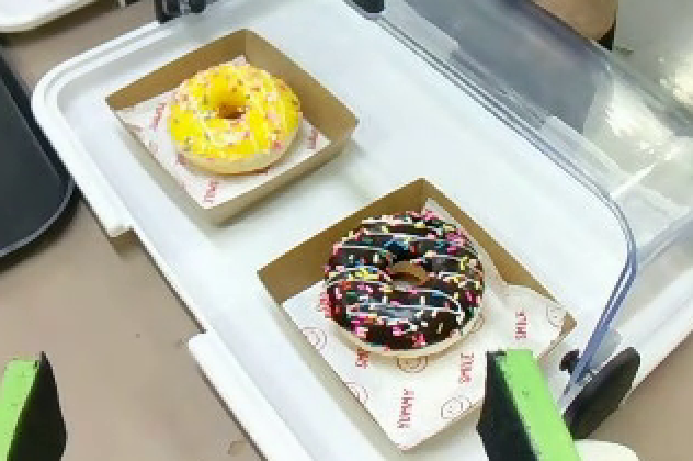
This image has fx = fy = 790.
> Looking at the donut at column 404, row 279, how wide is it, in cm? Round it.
9
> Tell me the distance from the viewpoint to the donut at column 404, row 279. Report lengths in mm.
446
